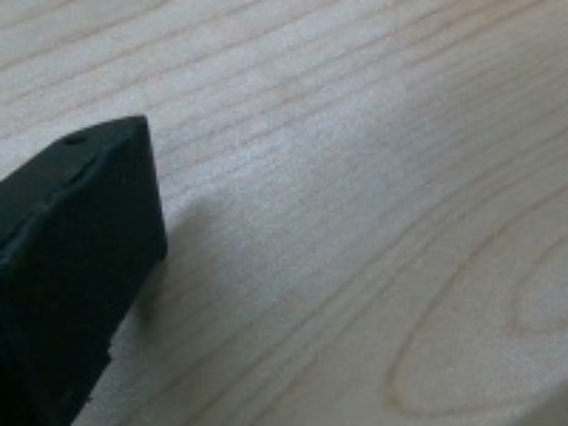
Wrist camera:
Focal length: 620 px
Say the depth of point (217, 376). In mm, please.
About 98 mm
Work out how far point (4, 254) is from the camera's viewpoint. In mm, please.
About 65 mm
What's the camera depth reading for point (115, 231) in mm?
About 83 mm
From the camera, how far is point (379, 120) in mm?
About 106 mm
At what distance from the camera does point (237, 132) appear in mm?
About 110 mm
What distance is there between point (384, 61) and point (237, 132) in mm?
About 29 mm
